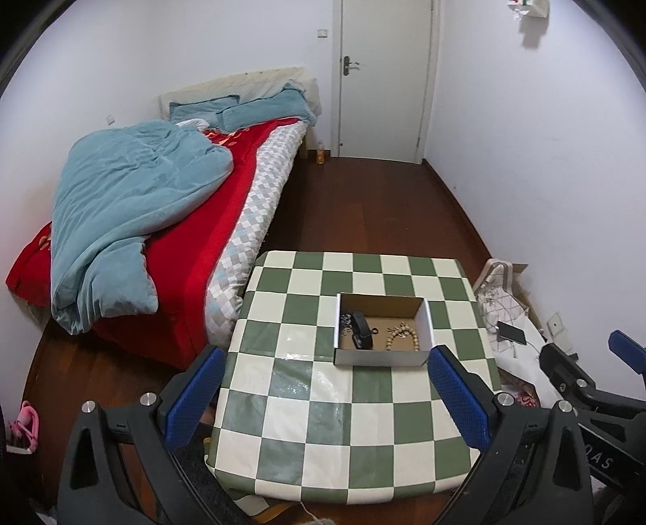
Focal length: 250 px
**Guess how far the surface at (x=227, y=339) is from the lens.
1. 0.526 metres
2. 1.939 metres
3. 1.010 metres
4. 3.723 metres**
1. 0.526 metres

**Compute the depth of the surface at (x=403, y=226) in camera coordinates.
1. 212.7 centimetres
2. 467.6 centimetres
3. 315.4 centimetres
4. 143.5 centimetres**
4. 143.5 centimetres

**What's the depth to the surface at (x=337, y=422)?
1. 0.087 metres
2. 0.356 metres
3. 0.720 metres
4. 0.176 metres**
2. 0.356 metres

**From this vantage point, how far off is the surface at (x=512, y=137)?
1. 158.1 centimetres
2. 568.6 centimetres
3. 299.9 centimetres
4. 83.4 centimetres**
4. 83.4 centimetres

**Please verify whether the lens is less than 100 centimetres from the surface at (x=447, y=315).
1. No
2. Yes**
2. Yes

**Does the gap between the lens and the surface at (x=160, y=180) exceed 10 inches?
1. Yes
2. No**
1. Yes

